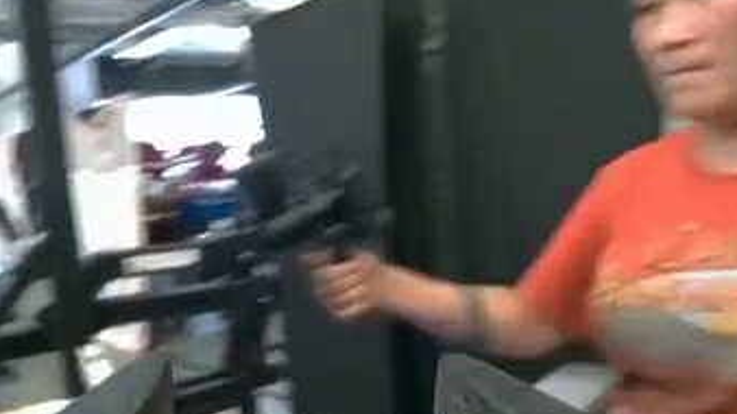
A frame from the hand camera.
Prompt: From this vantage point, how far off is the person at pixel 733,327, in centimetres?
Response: about 72.5 centimetres

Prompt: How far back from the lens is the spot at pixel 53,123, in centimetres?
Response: about 70.6 centimetres

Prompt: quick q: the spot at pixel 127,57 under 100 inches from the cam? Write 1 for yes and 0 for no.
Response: 0

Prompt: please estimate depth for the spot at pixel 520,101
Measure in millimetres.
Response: about 2244 millimetres

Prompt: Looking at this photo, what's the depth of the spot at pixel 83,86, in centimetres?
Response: about 486.0 centimetres

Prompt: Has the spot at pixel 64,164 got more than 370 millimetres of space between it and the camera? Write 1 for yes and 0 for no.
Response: 1

